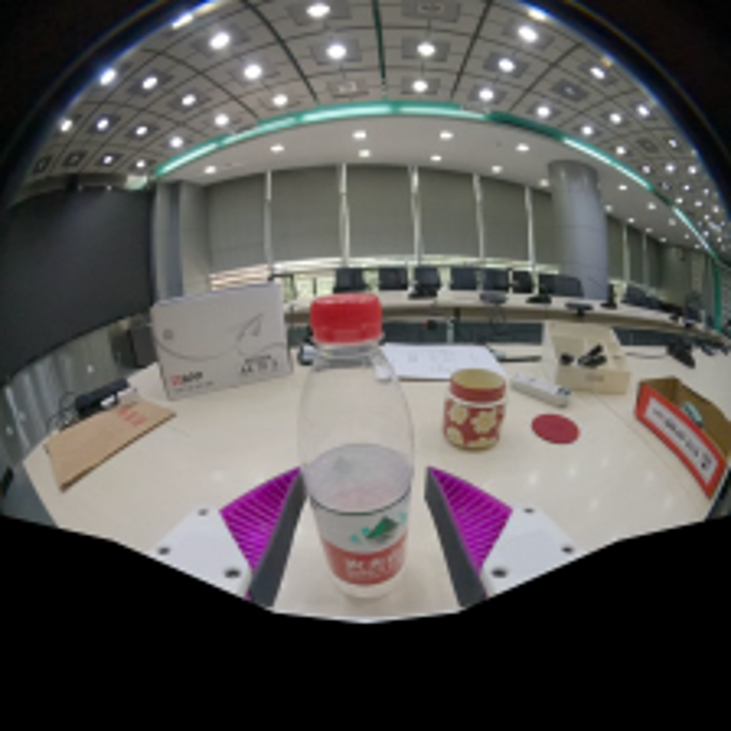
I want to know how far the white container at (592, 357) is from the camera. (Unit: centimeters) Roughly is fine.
about 45 centimeters
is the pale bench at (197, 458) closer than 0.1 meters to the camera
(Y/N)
N
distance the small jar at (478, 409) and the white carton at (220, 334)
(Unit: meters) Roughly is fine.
about 0.52 meters
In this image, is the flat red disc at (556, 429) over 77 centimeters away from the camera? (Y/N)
N
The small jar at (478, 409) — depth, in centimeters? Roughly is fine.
about 34 centimeters
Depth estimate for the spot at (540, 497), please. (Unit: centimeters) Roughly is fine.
about 26 centimeters
